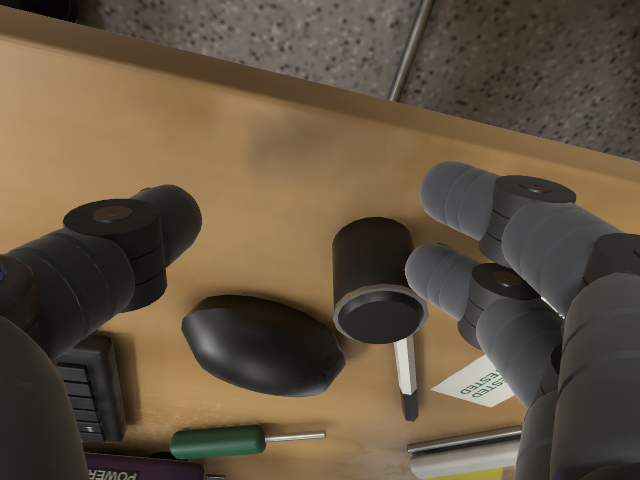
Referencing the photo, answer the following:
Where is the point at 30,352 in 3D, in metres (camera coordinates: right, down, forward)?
(-0.049, 0.019, 0.076)

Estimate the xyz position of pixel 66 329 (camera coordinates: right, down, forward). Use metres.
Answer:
(-0.055, 0.020, 0.097)

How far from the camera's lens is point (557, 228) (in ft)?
0.343

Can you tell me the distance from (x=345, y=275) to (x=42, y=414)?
134 millimetres

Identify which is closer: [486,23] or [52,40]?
[52,40]

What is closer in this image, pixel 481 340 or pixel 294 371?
pixel 481 340

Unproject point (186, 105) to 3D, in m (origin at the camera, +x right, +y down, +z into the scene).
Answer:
(-0.050, -0.050, 0.166)

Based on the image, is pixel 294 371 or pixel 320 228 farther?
pixel 294 371

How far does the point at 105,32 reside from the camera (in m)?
0.166

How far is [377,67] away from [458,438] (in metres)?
0.734

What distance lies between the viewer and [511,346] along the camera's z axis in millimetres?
118

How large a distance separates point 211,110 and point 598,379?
0.487 ft

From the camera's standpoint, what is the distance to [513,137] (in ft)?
0.632

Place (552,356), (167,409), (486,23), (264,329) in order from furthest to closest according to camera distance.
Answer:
(486,23) > (167,409) > (264,329) > (552,356)

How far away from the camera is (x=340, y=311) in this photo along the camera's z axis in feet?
0.610

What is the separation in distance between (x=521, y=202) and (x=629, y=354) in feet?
0.202

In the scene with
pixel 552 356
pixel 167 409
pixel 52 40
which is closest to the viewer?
pixel 552 356

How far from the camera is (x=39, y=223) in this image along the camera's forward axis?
20.8 cm

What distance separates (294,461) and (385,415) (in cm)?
12.9

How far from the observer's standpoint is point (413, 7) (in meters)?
0.820

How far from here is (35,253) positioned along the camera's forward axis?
9.9 cm

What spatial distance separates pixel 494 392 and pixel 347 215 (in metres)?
0.208

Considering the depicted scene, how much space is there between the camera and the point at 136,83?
0.524 feet
